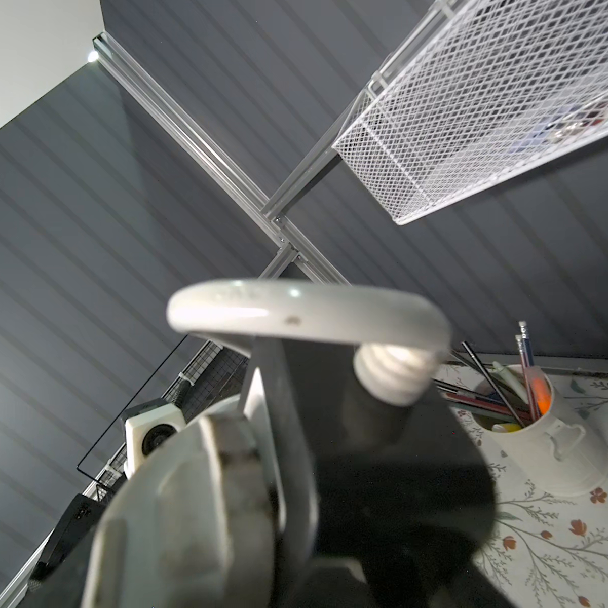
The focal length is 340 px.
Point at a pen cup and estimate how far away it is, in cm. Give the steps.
Position in the image: (560, 452)
Opposite edges: (517, 465), (577, 413)
Apparent span = √((577 − 517)² + (465 − 413)²) = 79 px
Real span ≈ 8.4 cm
Depth = focal length × real span / apparent span = 340 × 8.4 / 79 = 36.2 cm
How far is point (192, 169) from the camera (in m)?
0.747
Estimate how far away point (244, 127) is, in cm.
63.2
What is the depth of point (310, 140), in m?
0.542
